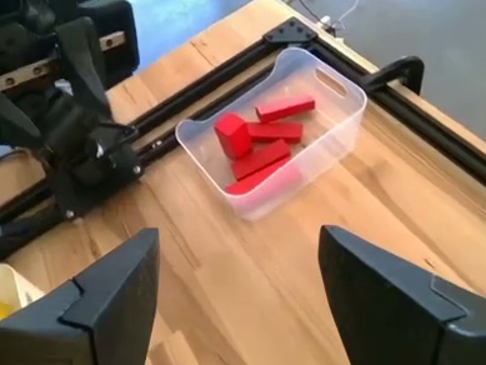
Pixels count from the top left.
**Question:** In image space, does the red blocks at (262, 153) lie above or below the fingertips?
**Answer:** above

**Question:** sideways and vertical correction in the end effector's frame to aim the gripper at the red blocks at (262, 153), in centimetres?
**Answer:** 6.3 centimetres to the right and 10.5 centimetres down

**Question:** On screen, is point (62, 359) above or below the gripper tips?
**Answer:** below

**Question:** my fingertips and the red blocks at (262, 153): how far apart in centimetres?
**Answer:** 42.5 centimetres

